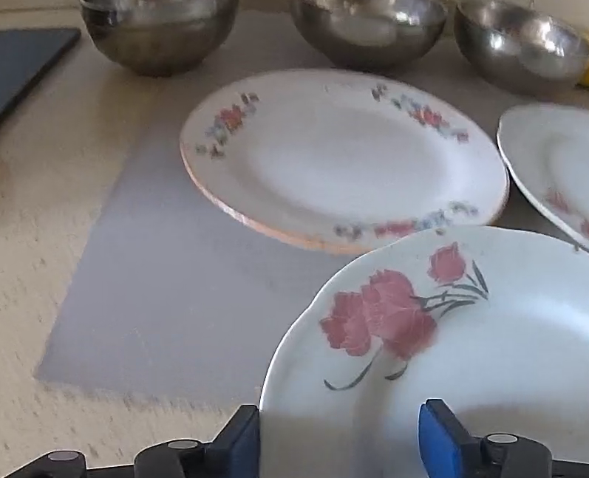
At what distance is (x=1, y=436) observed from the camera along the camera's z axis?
0.167 meters

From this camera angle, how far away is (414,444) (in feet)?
0.496

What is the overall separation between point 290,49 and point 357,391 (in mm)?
319

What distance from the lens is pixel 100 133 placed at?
30.7 cm

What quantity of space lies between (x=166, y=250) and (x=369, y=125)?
146 mm

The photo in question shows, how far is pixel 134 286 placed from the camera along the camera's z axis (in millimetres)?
224

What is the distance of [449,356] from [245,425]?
0.249ft

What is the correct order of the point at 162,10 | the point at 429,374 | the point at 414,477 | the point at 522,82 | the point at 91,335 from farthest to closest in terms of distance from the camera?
the point at 522,82 → the point at 162,10 → the point at 91,335 → the point at 429,374 → the point at 414,477

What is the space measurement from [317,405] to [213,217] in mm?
131

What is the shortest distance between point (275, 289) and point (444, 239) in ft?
0.250

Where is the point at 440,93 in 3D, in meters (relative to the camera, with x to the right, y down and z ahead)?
(0.103, -0.106, 0.377)

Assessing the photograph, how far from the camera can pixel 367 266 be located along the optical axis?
0.178 m

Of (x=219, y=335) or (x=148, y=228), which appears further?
(x=148, y=228)

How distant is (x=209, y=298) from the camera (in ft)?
0.728

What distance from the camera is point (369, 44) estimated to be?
0.360 metres

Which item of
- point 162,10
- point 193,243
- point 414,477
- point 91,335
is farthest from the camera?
point 162,10

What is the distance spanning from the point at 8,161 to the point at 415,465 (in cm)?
26.7

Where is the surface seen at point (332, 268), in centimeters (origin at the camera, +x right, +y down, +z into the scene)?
(1.6, 1.3, 23.9)

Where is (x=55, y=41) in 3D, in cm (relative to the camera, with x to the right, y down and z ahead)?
(-19.3, -16.1, 39.3)

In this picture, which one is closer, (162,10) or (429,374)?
(429,374)

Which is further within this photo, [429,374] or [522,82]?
[522,82]

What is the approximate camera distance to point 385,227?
249mm

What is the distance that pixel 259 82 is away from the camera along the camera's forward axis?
334 millimetres
